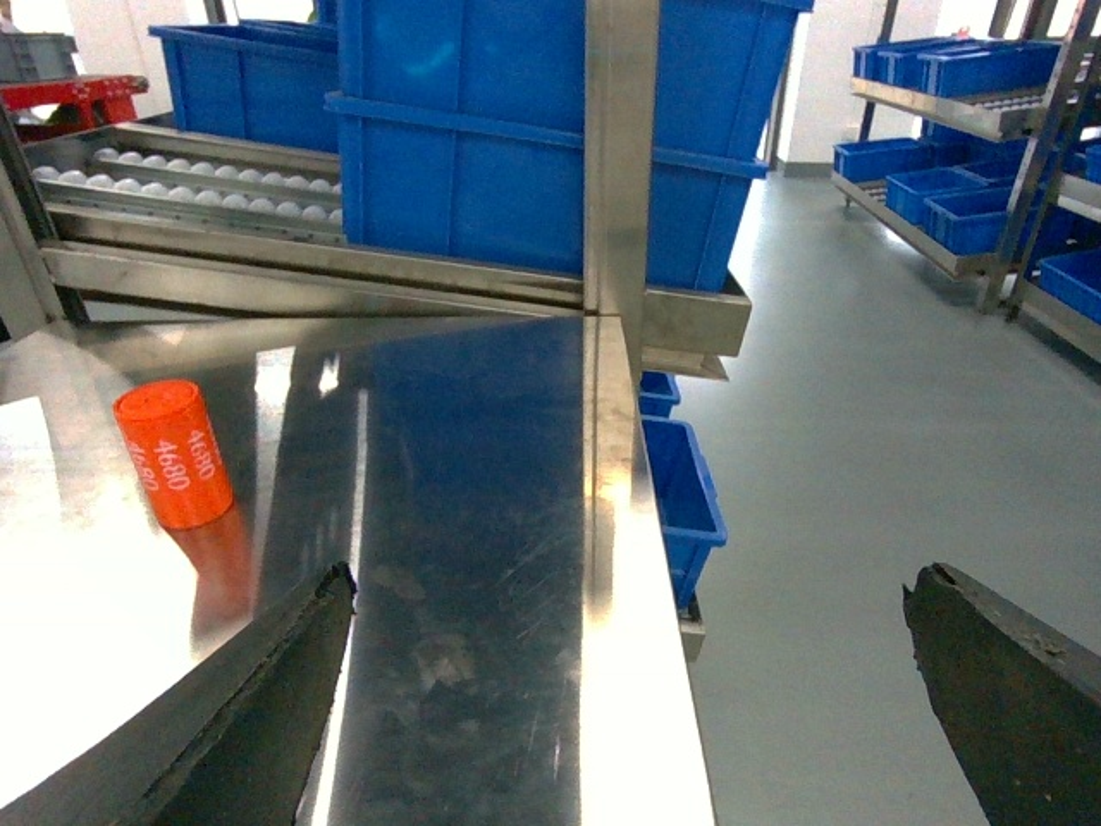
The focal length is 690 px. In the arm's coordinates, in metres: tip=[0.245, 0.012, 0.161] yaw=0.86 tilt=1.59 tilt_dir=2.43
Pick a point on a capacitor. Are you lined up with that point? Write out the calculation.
Capacitor: pixel (174, 455)
Going straight down, the gripper lands: below the picture
Gap right in the picture ~ -0.242 m
Gap up in the picture ~ 0.264 m
Picture right, in the arm's axes = (cos(yaw), sin(yaw)) = (cos(0.86), sin(0.86)) = (0.652, 0.758)
Picture up, in the arm's axes = (-sin(yaw), cos(yaw)) = (-0.758, 0.652)
Move = gap right * picture right + gap up * picture up = -0.242 * (0.652, 0.758) + 0.264 * (-0.758, 0.652) = (-0.358, -0.011) m
New position = tip + move = (0.245, 0.012) + (-0.358, -0.011) = (-0.113, 0.001) m
Distance to move = sqrt((-0.358)**2 + (-0.011)**2) = 0.358 m
Lined up (within 0.02 m)? 0.358 >= 0.02, so no
